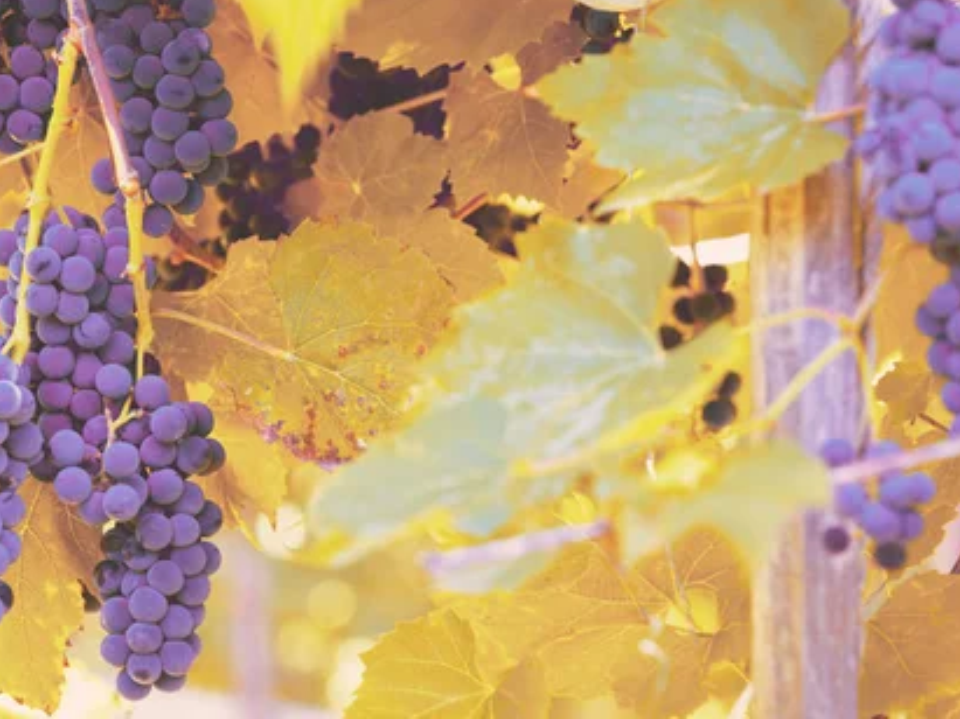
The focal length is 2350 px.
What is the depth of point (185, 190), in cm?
102.8
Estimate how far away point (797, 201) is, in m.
0.85
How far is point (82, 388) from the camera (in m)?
0.99
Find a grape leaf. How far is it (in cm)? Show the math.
Pixel: (533, 384)
Opposite edges: (346, 533), (673, 267)
Apparent size = sqrt((673 - 346)^2 + (533 - 267)^2) = 422 px
Actual size ≈ 14.5 cm
Distance = focal length * actual size / apparent size = 2350 * 14.5 / 422 = 80.7 cm
